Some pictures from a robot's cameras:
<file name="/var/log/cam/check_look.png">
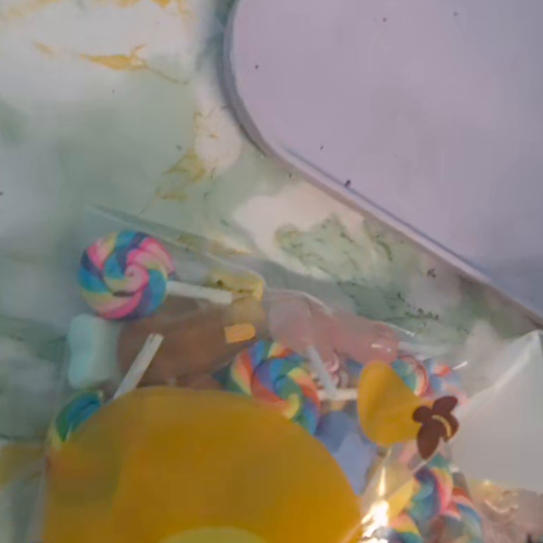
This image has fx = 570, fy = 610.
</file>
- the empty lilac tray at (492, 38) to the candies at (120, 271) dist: 199 mm.
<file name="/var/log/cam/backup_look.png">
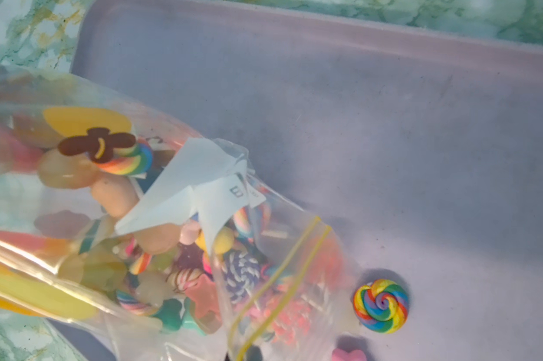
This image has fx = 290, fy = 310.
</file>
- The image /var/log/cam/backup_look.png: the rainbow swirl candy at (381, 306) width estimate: 27 mm.
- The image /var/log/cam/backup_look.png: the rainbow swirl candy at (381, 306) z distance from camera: 150 mm.
